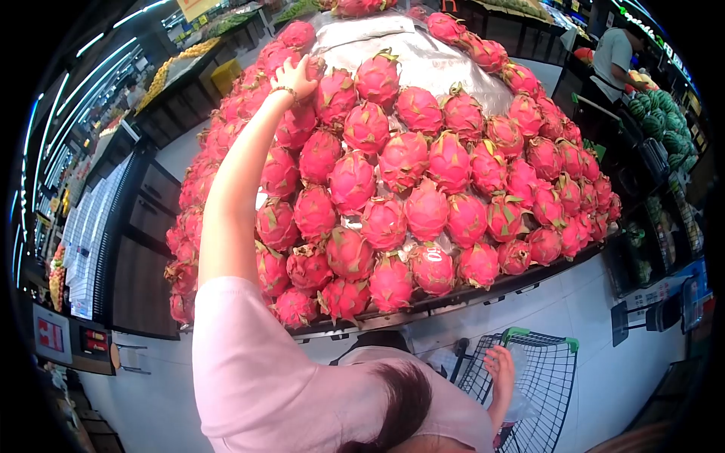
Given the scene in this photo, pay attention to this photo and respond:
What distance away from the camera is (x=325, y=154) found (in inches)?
16.53

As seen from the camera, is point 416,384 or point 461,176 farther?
point 461,176

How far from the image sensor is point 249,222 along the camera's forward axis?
259 millimetres

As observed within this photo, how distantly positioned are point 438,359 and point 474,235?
1027 mm

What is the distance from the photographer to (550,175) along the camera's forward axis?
1.363ft

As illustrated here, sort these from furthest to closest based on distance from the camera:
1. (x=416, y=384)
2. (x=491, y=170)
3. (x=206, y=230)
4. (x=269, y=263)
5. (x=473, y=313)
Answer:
(x=473, y=313)
(x=269, y=263)
(x=491, y=170)
(x=206, y=230)
(x=416, y=384)

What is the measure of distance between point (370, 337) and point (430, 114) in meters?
0.582

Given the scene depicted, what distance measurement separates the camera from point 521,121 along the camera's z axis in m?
0.396

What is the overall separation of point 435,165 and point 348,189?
0.173m

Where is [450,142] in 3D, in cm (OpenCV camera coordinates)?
(16.1, -17.6, 40.0)

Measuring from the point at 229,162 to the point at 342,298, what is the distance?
1.067 ft

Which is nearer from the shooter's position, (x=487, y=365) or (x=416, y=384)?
(x=416, y=384)

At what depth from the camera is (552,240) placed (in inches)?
16.05

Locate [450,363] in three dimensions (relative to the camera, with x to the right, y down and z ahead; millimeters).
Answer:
(471, 724, 1092)

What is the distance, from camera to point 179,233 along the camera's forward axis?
56.3 centimetres

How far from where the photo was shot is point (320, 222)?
0.436m

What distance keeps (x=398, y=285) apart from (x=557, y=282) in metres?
1.440

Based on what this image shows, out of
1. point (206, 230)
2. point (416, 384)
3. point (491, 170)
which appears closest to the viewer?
point (416, 384)

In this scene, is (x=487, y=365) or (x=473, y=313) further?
(x=473, y=313)

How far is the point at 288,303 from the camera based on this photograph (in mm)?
452

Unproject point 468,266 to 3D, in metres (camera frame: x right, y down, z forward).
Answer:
(0.210, 0.066, 0.447)

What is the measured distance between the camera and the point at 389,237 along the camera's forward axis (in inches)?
16.86

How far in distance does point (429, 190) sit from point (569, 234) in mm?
385
